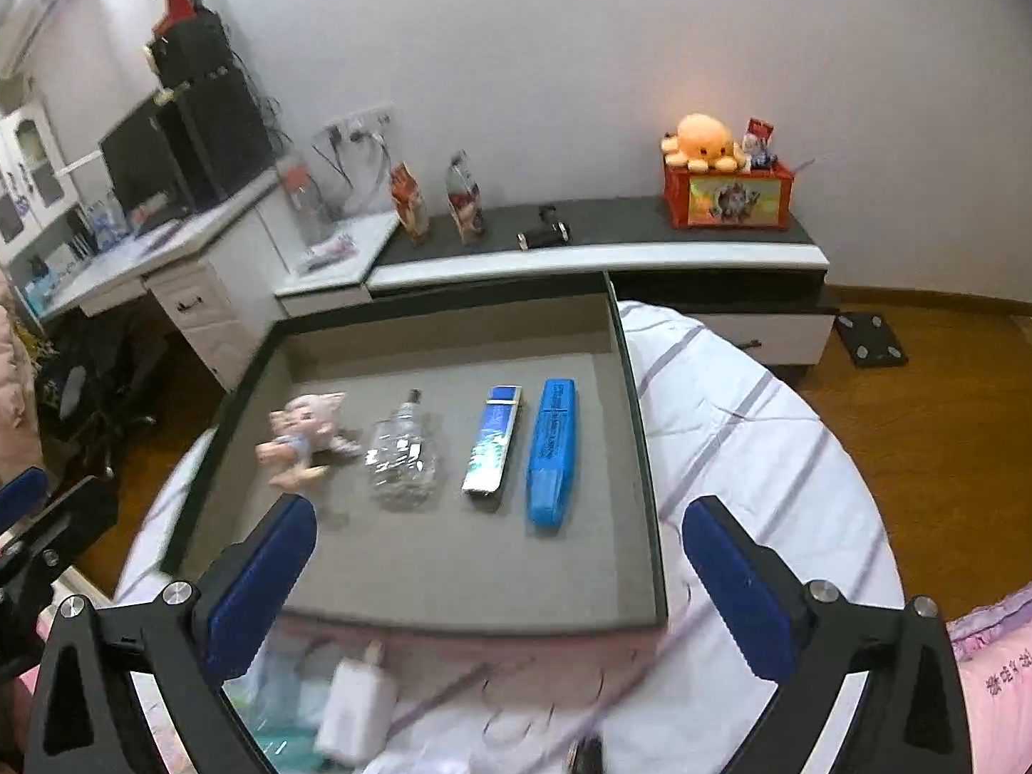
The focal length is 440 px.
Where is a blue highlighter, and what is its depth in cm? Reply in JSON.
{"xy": [554, 435], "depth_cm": 25.8}
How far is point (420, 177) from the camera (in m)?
1.229
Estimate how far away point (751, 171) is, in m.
0.863
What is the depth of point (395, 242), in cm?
123.0
